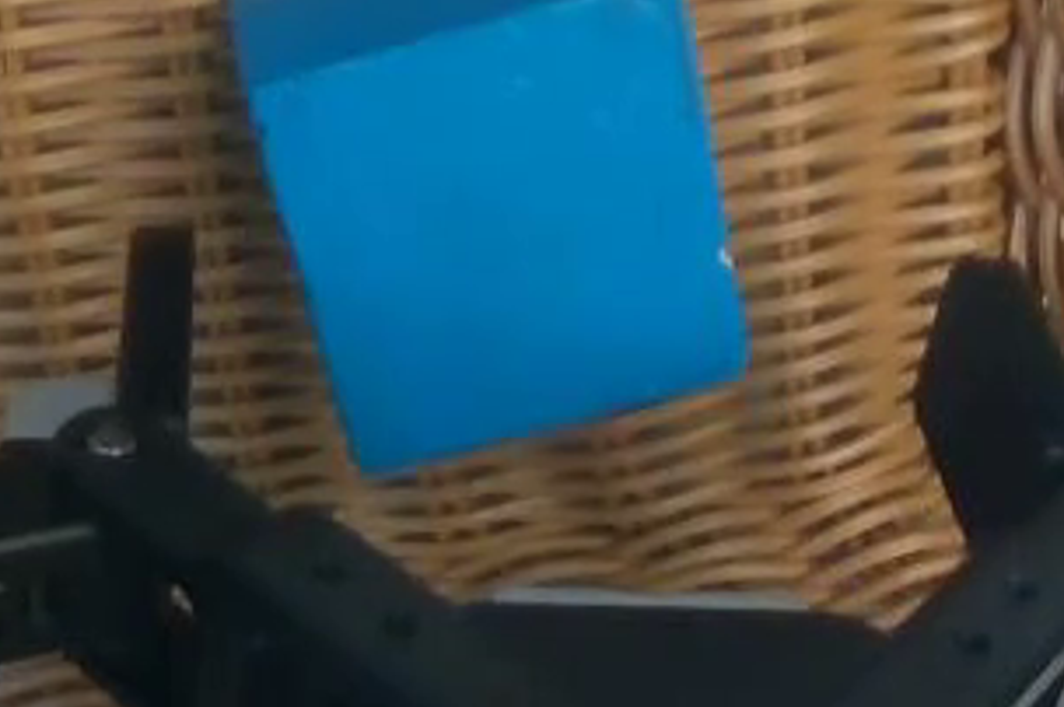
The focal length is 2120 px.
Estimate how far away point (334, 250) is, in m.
0.246
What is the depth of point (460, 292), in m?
0.250
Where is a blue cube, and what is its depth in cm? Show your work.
Pixel: (481, 113)
Opposite edges: (290, 232), (704, 117)
Apparent size = √((704 - 290)² + (232 - 117)²) = 430 px
True size ≈ 4.9 cm
Depth = focal length · true size / apparent size = 2120 · 4.9 / 430 = 24.2 cm
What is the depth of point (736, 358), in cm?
25.7
